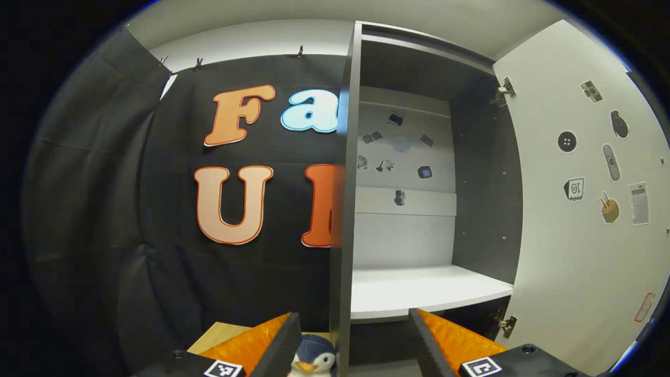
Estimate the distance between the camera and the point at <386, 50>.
41.8 cm

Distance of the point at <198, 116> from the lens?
75.0 cm

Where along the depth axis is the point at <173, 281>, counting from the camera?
63.2 cm

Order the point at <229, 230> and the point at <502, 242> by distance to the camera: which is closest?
the point at <502, 242>

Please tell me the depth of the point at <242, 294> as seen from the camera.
65.8 cm

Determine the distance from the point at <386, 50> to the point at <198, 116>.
75.4 cm

